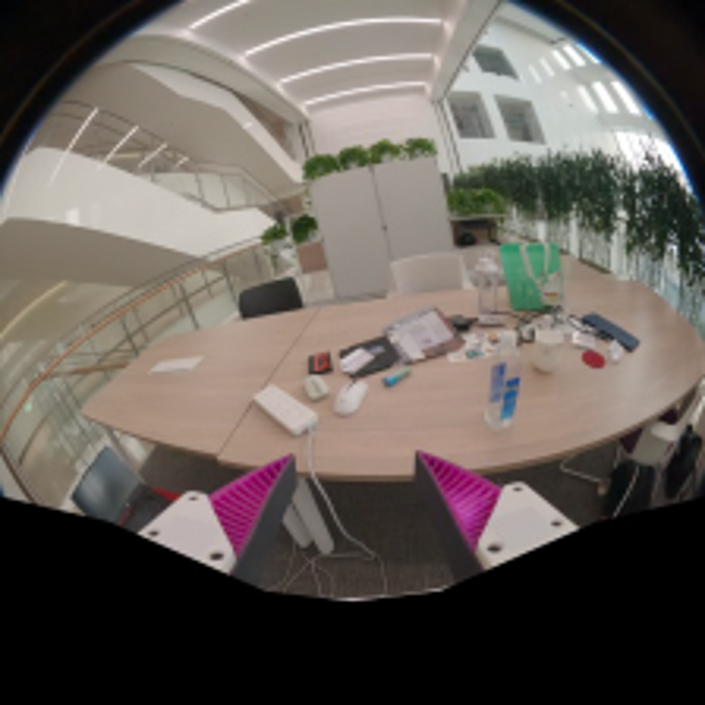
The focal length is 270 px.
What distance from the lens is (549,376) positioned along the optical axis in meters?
0.59

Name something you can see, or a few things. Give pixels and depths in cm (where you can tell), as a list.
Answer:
- small blue-and-clear bottle (505, 391)
- tall translucent green container (536, 275): 84.4 cm
- long oval wooden table (221, 404): 81.5 cm

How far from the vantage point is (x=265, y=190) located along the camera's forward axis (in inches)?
230.51

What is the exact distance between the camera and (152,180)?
2.48 meters

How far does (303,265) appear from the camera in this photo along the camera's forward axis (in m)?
3.44

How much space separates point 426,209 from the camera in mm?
2813

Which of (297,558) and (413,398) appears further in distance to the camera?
(297,558)

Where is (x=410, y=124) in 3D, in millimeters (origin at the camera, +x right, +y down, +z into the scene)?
(1583, -6353, 5554)

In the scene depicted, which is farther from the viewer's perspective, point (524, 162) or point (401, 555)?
point (524, 162)

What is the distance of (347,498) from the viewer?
5.109 feet

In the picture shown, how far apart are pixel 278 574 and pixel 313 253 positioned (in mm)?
3364

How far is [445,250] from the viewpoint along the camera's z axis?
3.00m

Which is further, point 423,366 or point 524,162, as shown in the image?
point 524,162

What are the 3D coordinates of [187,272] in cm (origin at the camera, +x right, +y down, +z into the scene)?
(-250.5, -118.1, 345.1)

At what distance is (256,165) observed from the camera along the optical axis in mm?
4904

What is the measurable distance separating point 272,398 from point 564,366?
2.742 ft

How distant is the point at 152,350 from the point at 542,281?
2381mm

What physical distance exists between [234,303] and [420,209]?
3553mm
